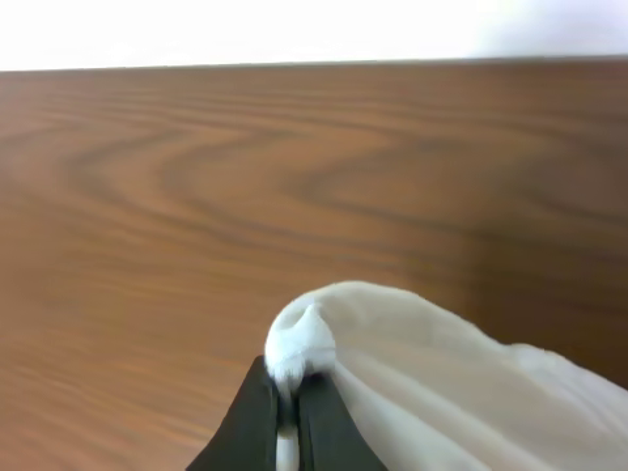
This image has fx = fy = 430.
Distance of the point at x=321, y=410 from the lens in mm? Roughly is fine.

71 mm

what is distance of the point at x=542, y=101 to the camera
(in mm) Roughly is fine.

263 mm

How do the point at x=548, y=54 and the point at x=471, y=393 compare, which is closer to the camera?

the point at x=471, y=393

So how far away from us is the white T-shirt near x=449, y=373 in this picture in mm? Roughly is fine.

194 mm

